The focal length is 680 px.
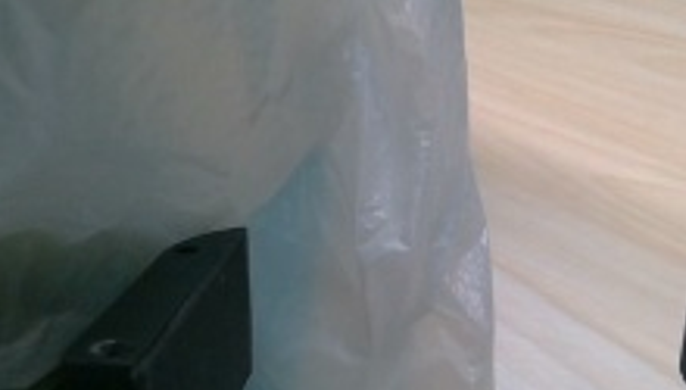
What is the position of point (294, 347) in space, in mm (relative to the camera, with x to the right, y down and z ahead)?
(-10, 32, 140)

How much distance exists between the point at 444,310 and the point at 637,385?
0.054 meters

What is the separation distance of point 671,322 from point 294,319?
10.7cm

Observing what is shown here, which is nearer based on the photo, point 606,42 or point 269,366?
point 269,366

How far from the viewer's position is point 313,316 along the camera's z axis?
14.1 cm

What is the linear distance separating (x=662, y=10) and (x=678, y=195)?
4.32 inches

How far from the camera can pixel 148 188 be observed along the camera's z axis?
0.092m

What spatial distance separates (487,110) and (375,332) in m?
0.127

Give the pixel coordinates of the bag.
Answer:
(54, 82)

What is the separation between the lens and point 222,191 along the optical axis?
0.329ft

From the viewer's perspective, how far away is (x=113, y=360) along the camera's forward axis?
66 millimetres

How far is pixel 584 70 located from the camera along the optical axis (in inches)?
10.24

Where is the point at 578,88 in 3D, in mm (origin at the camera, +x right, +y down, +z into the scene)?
(90, -40, 253)

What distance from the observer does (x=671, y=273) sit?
0.613ft

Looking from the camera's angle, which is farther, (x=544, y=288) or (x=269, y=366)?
(x=544, y=288)

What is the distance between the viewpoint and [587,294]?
0.616 feet

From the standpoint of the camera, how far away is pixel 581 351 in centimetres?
17.6
